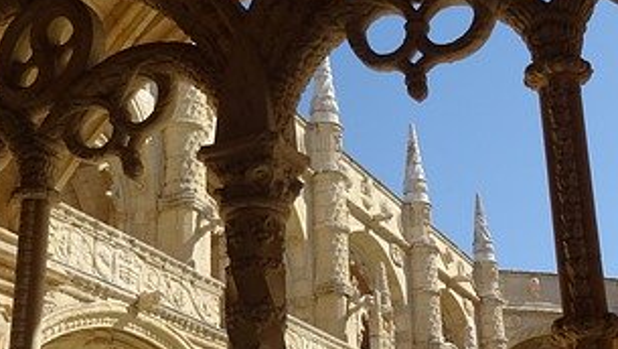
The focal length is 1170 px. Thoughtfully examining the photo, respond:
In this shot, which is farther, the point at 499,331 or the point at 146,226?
the point at 499,331

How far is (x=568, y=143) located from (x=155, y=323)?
7552mm

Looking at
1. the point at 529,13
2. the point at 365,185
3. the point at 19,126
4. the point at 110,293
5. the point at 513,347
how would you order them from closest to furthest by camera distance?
the point at 529,13 → the point at 19,126 → the point at 110,293 → the point at 365,185 → the point at 513,347

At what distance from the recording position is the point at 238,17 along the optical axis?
13.8ft

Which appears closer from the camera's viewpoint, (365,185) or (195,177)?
(195,177)

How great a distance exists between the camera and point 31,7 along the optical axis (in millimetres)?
4705

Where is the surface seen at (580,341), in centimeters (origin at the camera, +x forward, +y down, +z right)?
(337, 48, 78)

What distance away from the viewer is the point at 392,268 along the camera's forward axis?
1991cm

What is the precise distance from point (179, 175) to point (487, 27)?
948 cm

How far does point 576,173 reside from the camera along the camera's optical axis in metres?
3.63

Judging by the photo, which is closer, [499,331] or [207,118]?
[207,118]

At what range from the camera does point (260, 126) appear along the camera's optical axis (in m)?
3.94

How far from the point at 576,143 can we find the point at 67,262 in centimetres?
663

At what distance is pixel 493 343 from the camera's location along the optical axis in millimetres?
22198

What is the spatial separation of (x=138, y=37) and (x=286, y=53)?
5.70 feet

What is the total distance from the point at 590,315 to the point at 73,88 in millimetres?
2155

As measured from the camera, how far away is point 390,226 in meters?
20.0

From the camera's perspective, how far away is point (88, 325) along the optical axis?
9799 millimetres

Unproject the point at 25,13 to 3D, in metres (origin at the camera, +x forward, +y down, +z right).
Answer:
(4.71, -0.64, -1.13)

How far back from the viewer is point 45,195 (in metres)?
4.46

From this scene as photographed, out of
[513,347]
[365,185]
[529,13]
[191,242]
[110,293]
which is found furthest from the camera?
[513,347]

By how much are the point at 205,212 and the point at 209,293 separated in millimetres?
1653

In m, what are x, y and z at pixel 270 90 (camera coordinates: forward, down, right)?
(4.04, -0.29, -0.13)
